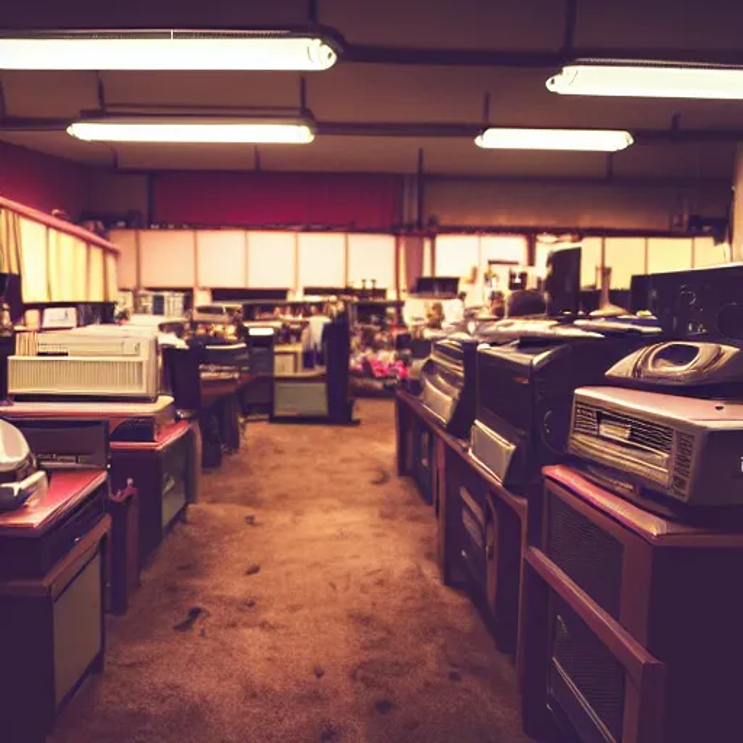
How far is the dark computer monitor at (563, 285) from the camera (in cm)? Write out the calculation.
Edge pixels: (563, 247), (560, 314)
Real span ≈ 26.9 cm
Apparent span = sqrt((563 - 560)^2 + (314 - 247)^2) = 67 px
Focal length ≈ 710 px
Depth = focal length * real span / apparent span = 710 * 26.9 / 67 = 285.1 cm
